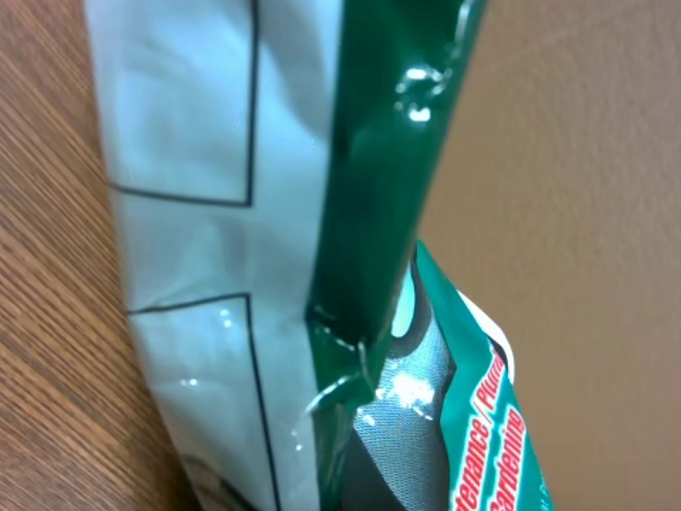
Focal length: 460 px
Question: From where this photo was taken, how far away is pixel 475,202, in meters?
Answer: 0.247m

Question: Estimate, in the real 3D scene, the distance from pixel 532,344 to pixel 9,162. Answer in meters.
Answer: 0.291m

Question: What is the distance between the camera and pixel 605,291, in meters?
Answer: 0.251m

